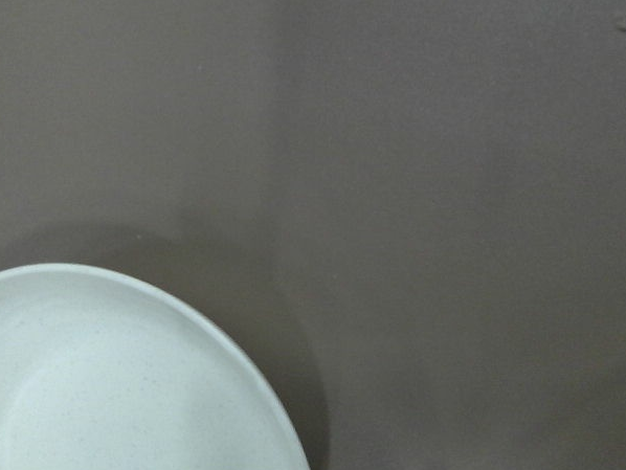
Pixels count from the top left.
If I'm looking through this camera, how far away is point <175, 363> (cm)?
19.8

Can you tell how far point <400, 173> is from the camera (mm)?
178

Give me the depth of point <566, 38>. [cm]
16.1

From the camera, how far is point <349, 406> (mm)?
192

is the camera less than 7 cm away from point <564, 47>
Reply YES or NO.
NO

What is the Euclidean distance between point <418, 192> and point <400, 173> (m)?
0.009

